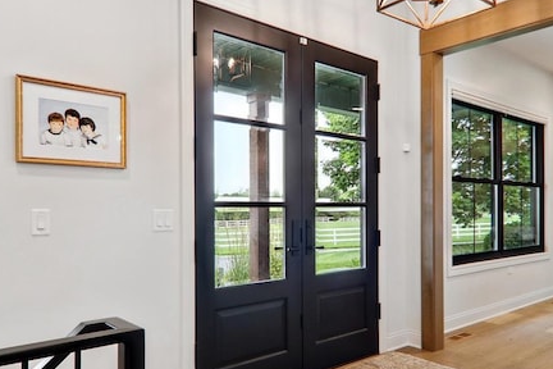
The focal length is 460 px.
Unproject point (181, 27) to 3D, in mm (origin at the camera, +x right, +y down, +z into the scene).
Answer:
(-544, -900, 2786)

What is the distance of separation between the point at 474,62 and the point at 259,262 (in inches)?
133

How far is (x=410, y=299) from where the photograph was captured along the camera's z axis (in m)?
3.94

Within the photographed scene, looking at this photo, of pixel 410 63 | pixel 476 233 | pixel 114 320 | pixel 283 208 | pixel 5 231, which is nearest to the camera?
pixel 114 320

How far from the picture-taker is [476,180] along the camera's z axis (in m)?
5.13

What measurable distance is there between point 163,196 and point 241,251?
0.63 metres

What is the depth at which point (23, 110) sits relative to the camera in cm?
228

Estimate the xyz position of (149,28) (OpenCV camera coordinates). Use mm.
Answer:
(-698, -856, 2683)

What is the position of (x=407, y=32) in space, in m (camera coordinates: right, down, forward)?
(1.15, -1.32, 4.06)

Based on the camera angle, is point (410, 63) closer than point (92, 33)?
No

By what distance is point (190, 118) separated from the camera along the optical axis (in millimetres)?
2785

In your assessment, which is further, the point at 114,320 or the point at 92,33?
the point at 92,33

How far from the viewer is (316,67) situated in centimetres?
346

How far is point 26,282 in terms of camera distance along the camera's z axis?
2.23 meters

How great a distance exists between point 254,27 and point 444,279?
291 centimetres

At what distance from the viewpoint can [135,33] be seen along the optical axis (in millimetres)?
2636

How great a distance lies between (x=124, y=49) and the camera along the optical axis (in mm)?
2599

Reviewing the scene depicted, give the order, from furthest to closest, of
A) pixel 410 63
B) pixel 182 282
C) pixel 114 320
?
pixel 410 63
pixel 182 282
pixel 114 320

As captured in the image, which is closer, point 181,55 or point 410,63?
point 181,55

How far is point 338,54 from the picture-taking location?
3572 mm

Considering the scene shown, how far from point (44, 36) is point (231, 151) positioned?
1.15 m

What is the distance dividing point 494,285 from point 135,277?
403cm

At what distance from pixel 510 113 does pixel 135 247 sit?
4729 mm
